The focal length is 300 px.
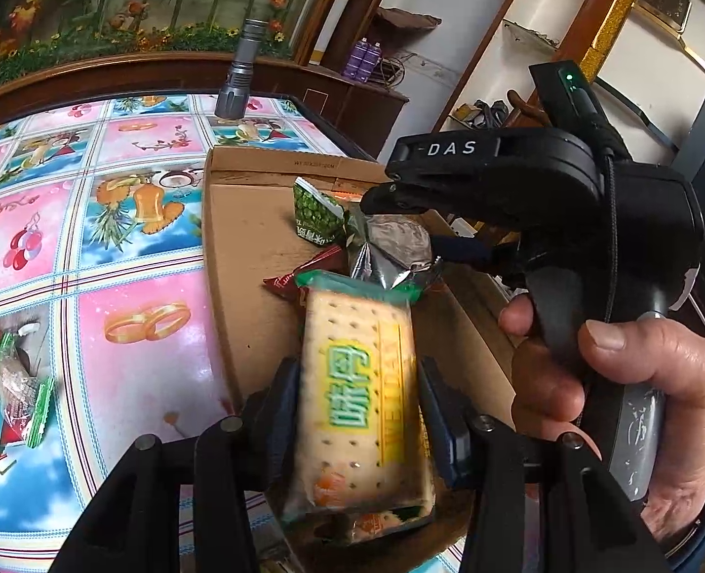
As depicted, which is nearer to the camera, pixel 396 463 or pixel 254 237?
pixel 396 463

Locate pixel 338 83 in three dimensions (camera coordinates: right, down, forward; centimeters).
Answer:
(-6.9, -91.0, 114.6)

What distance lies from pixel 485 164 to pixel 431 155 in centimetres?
2.5

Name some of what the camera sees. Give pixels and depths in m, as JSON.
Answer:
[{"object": "grey flashlight", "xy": [238, 77], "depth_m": 0.322}, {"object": "cardboard box", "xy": [243, 260], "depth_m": 0.197}]

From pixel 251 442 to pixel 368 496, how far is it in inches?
1.67

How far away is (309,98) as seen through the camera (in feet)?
3.870

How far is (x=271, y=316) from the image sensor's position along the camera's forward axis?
0.579 ft

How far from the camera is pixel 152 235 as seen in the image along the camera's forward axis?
0.599ft

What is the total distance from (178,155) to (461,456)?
33.8 centimetres

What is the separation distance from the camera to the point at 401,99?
135.8cm

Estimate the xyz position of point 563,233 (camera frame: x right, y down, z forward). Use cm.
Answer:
(7.8, -2.0, 9.2)

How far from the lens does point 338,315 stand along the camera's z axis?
12.1 centimetres

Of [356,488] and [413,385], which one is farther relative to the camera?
[413,385]

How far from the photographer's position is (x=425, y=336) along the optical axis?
0.214 metres

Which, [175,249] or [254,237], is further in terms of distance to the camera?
[254,237]

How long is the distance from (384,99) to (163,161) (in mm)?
1383

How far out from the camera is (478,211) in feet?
0.396

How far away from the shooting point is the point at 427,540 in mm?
95
